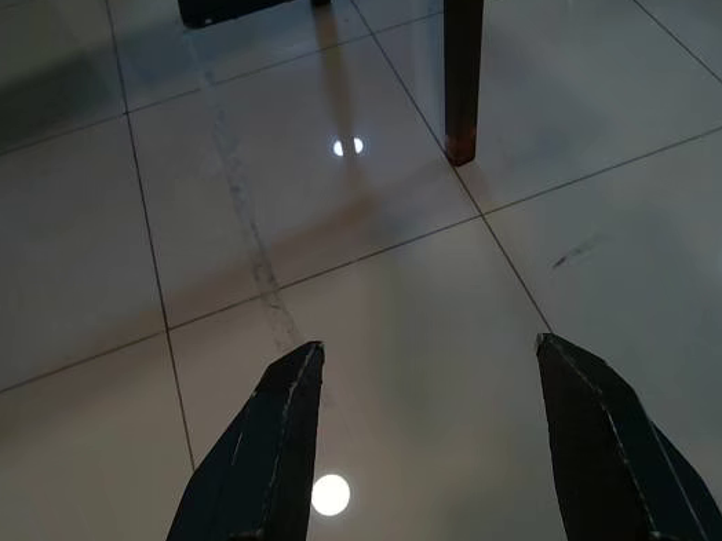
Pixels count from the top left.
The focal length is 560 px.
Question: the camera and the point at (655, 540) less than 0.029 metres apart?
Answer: no

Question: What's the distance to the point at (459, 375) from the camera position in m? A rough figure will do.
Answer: It's 0.82 metres away.

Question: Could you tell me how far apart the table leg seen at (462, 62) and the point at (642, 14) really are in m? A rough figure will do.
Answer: Around 0.58 metres.

